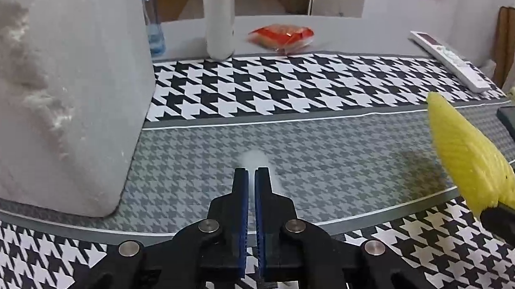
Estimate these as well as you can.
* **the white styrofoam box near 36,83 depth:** 3.3 in
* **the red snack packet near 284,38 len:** 3.5 in
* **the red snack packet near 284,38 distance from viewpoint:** 12.8 in
